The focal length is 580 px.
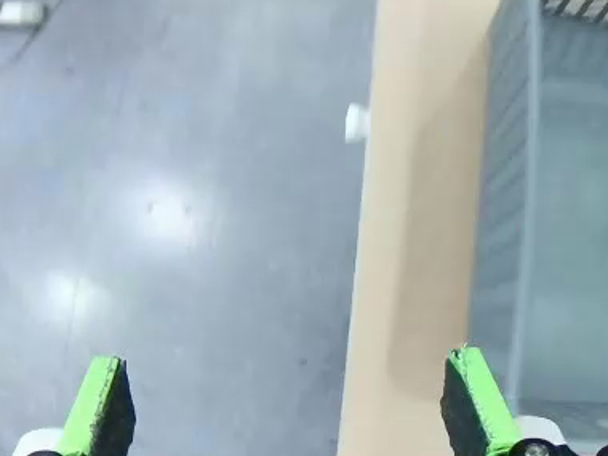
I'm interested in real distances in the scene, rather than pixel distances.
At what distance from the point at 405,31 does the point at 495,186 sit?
0.14 meters

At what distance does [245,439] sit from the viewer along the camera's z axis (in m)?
1.13

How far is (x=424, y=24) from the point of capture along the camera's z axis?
40.2 cm

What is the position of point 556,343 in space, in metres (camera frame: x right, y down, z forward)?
(0.168, 0.079, 0.359)

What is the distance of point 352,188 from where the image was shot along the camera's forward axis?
3.946 ft

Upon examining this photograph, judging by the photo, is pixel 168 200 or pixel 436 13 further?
pixel 168 200

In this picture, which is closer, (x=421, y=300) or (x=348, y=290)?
(x=421, y=300)

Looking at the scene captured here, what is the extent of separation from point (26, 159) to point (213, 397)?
696 millimetres

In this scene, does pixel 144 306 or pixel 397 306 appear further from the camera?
pixel 144 306

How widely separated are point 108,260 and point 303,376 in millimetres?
481

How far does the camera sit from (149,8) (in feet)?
4.29

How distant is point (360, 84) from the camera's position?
124.2 centimetres

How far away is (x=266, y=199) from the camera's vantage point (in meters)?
1.21

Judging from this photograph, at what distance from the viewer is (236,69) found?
1264 millimetres

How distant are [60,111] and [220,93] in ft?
1.29

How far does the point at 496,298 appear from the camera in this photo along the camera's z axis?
0.29 m

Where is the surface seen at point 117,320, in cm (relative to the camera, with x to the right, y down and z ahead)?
(-39.5, 19.9, 118.0)
